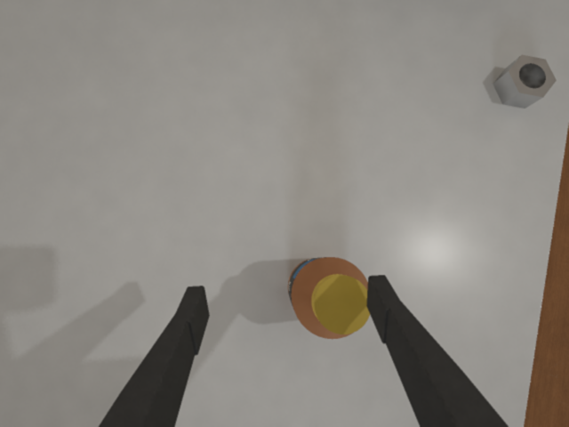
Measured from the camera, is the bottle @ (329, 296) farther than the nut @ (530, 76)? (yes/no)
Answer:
no
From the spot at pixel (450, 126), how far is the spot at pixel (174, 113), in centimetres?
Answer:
25.9 centimetres
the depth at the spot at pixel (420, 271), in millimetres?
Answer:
265 millimetres
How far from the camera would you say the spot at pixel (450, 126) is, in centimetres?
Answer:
28.6 centimetres
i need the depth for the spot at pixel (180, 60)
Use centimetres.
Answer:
28.9 centimetres
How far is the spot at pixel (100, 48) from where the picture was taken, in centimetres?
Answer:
28.8 centimetres
